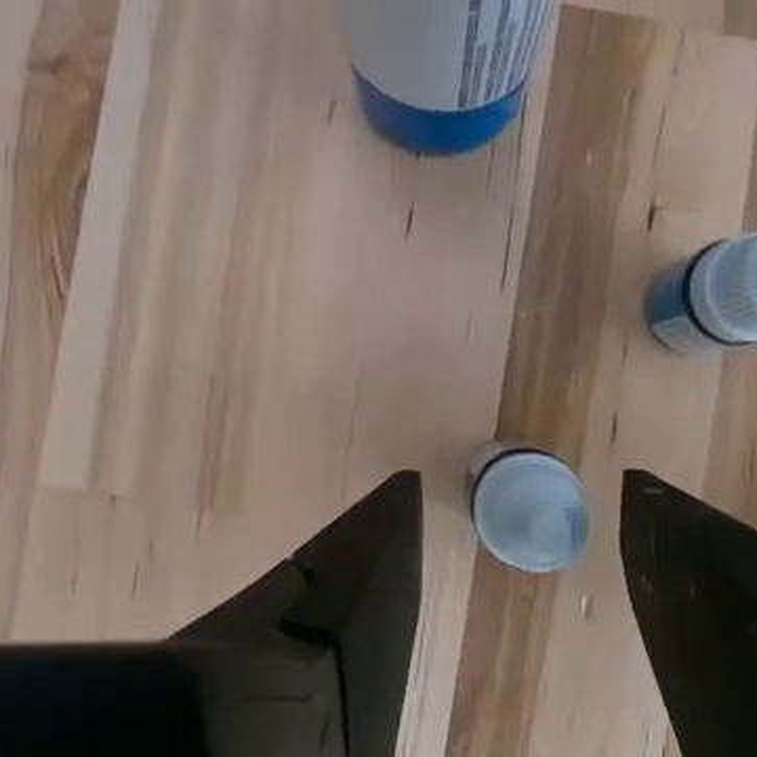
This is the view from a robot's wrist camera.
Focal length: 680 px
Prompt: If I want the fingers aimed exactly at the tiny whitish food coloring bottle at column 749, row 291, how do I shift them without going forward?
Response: To face the tiny whitish food coloring bottle at column 749, row 291 head-on, the hand should translate 3.2 cm right and 3.3 cm up.

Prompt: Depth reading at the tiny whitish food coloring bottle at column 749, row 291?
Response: The distance from the camera to the tiny whitish food coloring bottle at column 749, row 291 is 9.9 cm.

